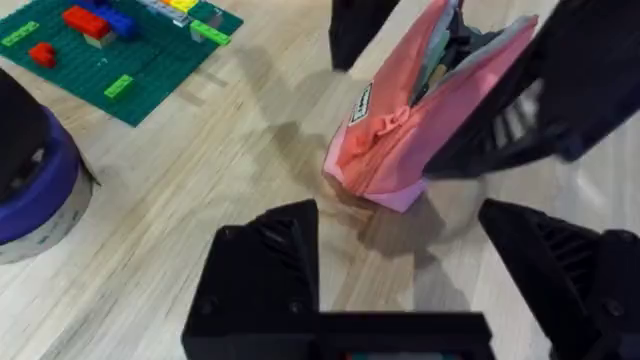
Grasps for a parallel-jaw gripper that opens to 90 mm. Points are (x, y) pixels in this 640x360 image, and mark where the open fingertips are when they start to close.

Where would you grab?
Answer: [[108, 84], [138, 102]]

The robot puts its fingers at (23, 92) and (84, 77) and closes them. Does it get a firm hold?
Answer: No

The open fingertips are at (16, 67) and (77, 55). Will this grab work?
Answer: Yes

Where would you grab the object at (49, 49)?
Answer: [[19, 62], [72, 58]]

